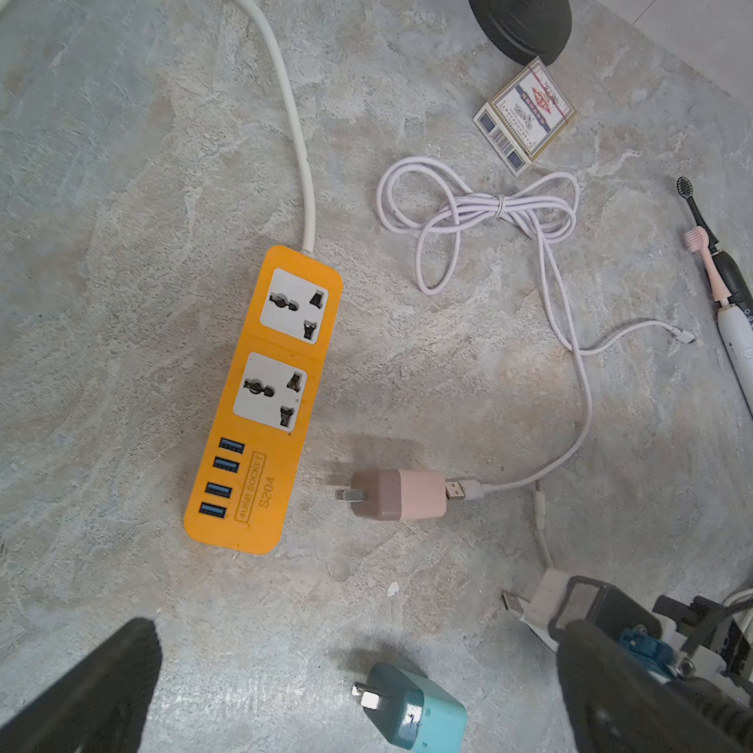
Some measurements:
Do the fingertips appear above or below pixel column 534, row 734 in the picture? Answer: above
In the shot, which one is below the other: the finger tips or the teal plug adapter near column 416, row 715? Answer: the teal plug adapter near column 416, row 715
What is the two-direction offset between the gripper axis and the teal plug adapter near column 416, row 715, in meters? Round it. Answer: right by 0.03 and down by 0.15
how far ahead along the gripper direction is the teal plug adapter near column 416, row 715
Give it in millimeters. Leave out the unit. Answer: 61
